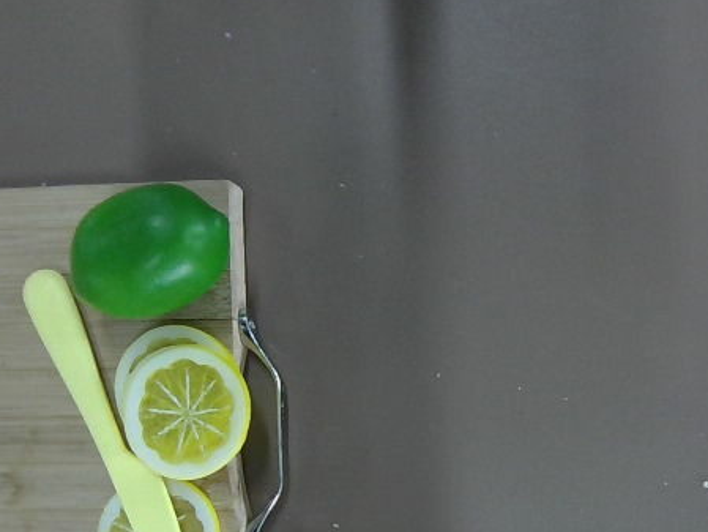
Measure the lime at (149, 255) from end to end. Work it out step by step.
Physical size ≈ 5.6 cm
Edge pixels: (149, 185), (149, 319)
Apparent size = 319 − 185 = 134 px
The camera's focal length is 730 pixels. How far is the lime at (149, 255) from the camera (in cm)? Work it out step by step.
Distance = focal length × physical size / apparent size = 730 × 5.6 / 134 = 30.5 cm
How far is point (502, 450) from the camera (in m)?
0.348
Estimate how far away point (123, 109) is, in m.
0.356
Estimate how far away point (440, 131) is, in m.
0.346
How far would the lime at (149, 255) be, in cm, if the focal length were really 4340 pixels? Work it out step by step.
Distance = focal length × physical size / apparent size = 4340 × 5.6 / 134 = 181.4 cm
